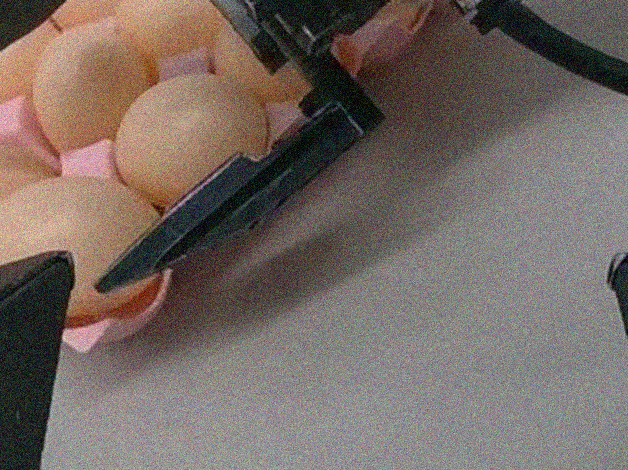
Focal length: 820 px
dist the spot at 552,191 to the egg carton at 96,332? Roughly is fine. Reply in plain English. Going straight from the spot at 552,191 to the egg carton at 96,332 covers 139 mm.
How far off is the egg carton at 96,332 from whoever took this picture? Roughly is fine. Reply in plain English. The egg carton at 96,332 lies at roughly 228 mm from the camera.
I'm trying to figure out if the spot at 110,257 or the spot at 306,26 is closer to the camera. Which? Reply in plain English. Checking the spot at 110,257 against the spot at 306,26, the one with less depth is the spot at 306,26.
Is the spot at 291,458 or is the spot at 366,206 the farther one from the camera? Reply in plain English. When the spot at 291,458 and the spot at 366,206 are compared by camera distance, the farther is the spot at 366,206.
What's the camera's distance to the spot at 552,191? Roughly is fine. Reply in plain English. From the viewpoint of this photo, the spot at 552,191 is 247 mm away.
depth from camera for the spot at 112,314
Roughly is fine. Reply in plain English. The z-distance from the camera to the spot at 112,314 is 232 mm.
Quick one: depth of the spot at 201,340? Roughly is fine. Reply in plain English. The depth of the spot at 201,340 is 236 mm.
